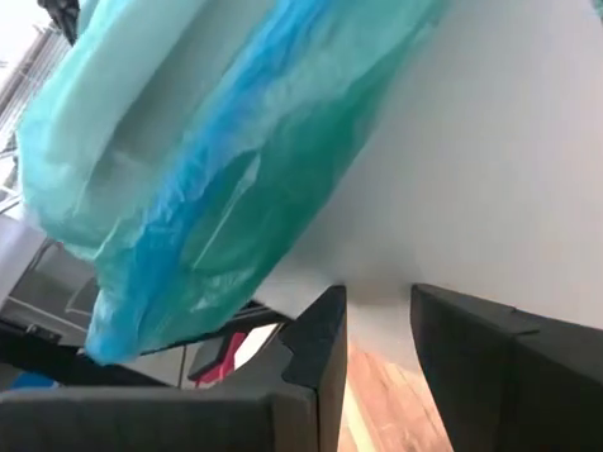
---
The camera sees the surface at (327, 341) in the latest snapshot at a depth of 72 mm.
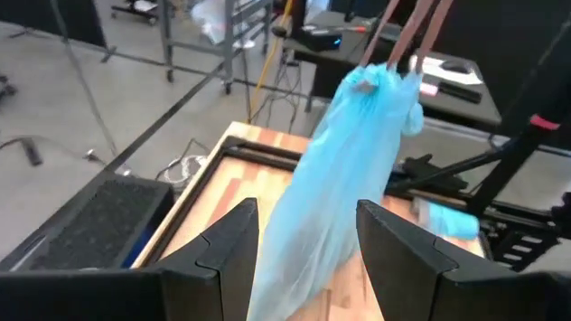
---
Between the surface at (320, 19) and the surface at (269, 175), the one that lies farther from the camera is the surface at (320, 19).
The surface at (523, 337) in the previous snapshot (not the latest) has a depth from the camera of 60 mm.
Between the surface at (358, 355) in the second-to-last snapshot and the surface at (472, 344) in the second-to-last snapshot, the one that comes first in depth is the surface at (472, 344) in the second-to-last snapshot.
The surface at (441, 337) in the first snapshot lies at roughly 83 mm from the camera.
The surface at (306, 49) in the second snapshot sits 1033 mm from the camera.
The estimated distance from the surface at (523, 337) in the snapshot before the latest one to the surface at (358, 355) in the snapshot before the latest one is 417 mm.
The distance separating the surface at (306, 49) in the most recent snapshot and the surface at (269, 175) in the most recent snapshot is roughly 491 mm.
